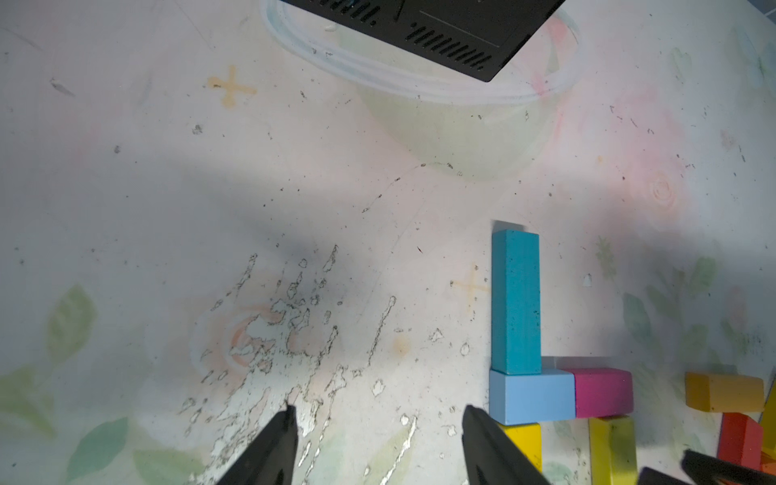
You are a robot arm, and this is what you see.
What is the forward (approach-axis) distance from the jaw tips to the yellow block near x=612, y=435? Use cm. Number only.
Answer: 5.4
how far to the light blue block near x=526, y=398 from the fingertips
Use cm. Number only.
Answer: 12.5
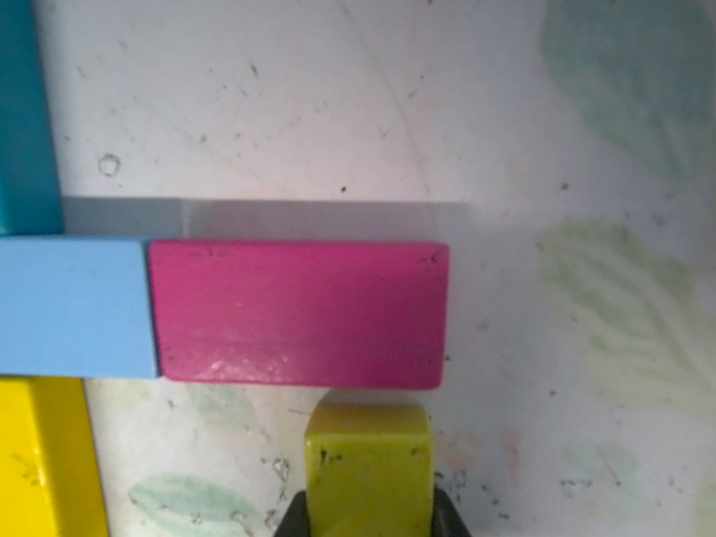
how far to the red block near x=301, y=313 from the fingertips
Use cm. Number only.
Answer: 5.5
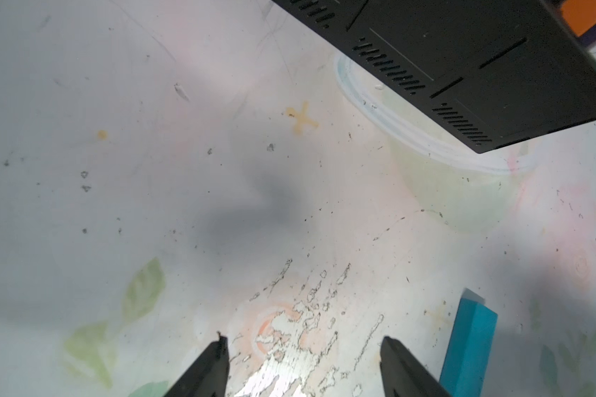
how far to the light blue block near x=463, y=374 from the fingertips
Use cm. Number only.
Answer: 16.6
